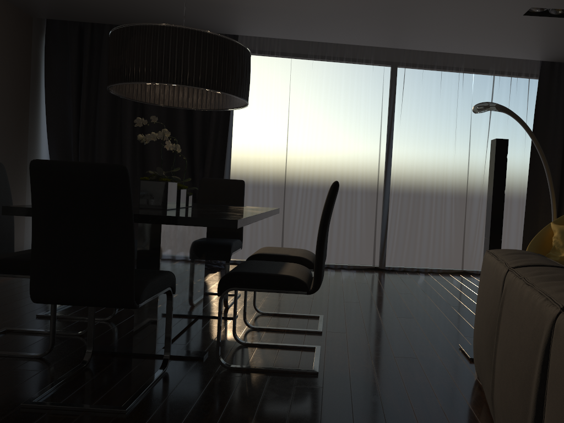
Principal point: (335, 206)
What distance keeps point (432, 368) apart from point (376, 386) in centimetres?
43

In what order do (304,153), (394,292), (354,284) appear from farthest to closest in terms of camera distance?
(304,153) → (354,284) → (394,292)

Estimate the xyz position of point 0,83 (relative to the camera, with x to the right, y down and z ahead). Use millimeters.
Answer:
(-3080, -1130, 4463)

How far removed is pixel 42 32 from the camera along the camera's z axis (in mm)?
5118

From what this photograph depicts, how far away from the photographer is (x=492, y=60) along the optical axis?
19.1ft

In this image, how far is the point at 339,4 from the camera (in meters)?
4.10

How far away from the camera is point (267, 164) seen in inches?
220

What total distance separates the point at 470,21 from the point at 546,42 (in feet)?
3.18

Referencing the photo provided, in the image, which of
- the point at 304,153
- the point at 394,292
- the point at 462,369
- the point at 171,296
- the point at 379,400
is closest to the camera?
the point at 379,400

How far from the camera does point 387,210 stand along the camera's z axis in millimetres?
5748

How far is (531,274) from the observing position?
1.67 metres

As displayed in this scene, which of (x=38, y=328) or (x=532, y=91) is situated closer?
(x=38, y=328)

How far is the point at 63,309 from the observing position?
10.9 feet

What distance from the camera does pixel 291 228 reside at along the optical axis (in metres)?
5.67

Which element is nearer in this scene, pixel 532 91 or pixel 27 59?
pixel 27 59

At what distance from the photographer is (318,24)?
4.64 m

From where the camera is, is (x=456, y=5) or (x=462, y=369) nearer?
(x=462, y=369)

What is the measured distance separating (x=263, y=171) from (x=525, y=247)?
10.3 ft

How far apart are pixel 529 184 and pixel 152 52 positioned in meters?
4.43

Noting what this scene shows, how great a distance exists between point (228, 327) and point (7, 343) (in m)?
1.19

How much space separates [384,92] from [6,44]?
3851mm

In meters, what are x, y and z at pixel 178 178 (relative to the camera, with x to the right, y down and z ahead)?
(-0.85, -0.15, 2.63)

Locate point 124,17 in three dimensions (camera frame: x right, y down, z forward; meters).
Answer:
(-2.07, -1.86, 4.76)
